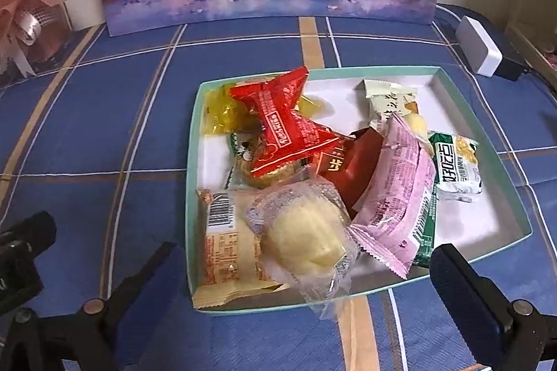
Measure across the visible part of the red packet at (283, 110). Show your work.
True size ~ 7.2 cm
Edge pixels: (274, 77), (297, 160)
Size in the image = sqrt((297 - 274)**2 + (160 - 77)**2) = 86 px
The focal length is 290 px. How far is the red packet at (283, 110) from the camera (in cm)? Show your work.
Depth = focal length * true size / size in the image = 290 * 7.2 / 86 = 24.3 cm
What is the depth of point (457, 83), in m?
0.363
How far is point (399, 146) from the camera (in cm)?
20.3
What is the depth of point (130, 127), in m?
0.298
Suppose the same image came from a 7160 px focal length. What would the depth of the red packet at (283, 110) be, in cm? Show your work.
Depth = focal length * true size / size in the image = 7160 * 7.2 / 86 = 599.4 cm
